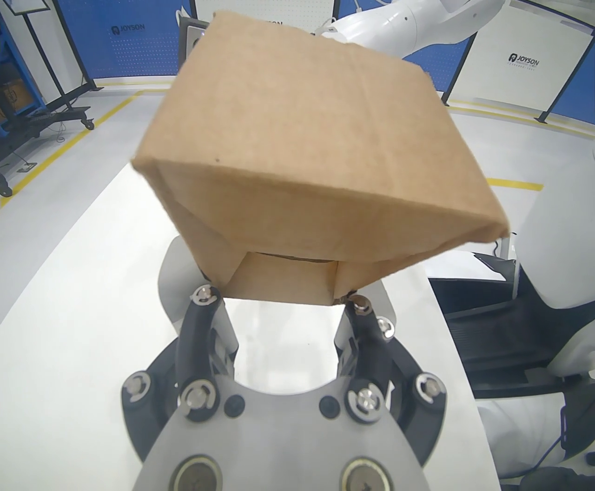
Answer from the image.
Q1. What's the depth to the carton at (302, 153)?
A1. 1.8 in.

Q2. Not the pixel distance, the real one: how far is the spot at (159, 370) from the carton at (302, 153)?
A2. 3.4 in.

Q3. Along the viewing direction, how far away is the spot at (491, 98)?
A3. 103.8 in.

Q4. Taking 7 in as the threshold, is the spot at (159, 370) beyond it from the camera? Yes or no?
A4. No.

Q5. Depth to the spot at (99, 122), please.
A5. 79.9 in.

Q6. I need to know if the spot at (241, 453) is closer than 1.5 in to the camera. Yes or no?
A6. No.

Q7. From the camera, how far is the spot at (157, 82)?
A7. 105.2 in.

Q8. Depth ordering question: the spot at (158, 73) in front of the spot at (68, 260) relative to the camera? Yes or no?
A8. No.

